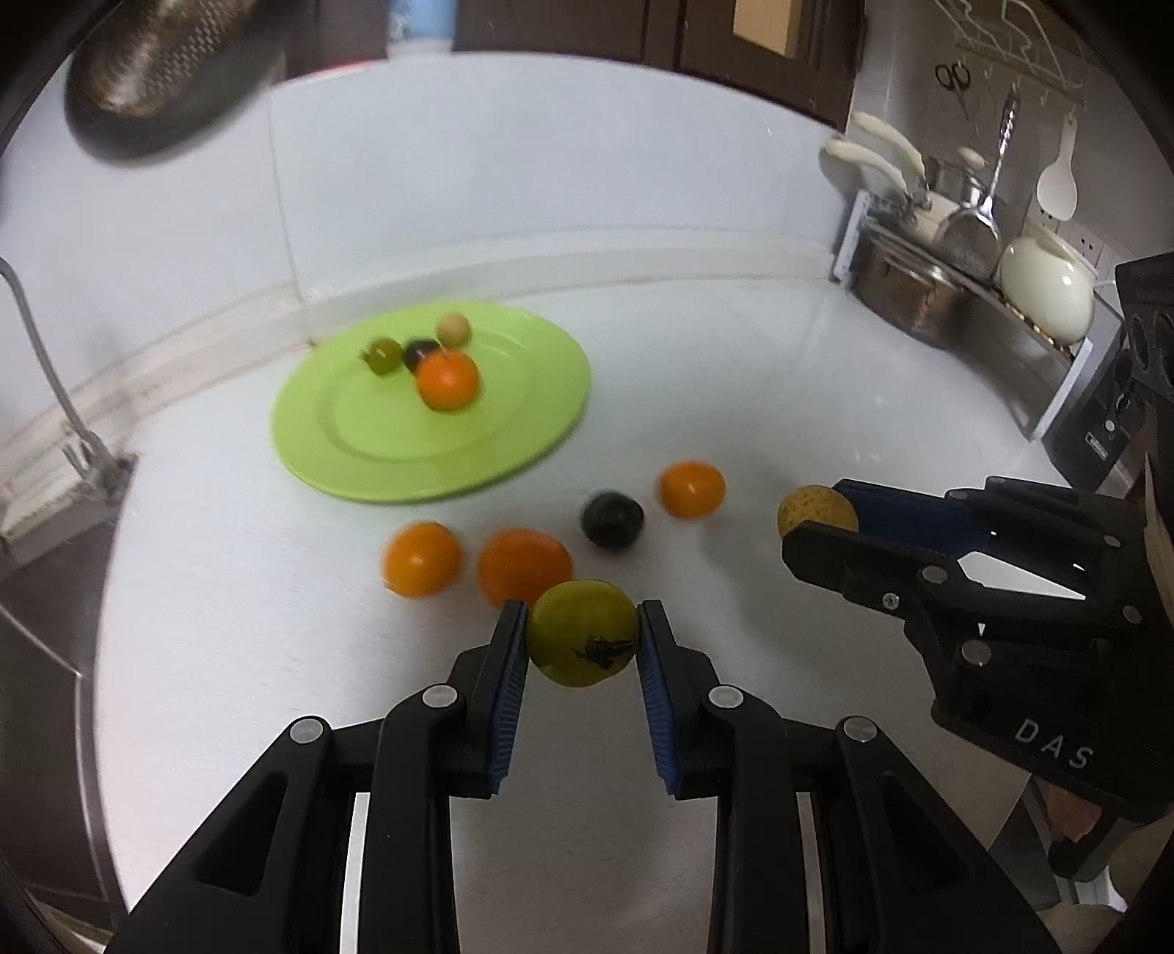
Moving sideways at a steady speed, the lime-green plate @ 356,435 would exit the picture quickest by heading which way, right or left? left
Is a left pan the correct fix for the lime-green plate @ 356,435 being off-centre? yes
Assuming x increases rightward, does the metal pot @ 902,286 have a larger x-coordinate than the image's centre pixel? yes
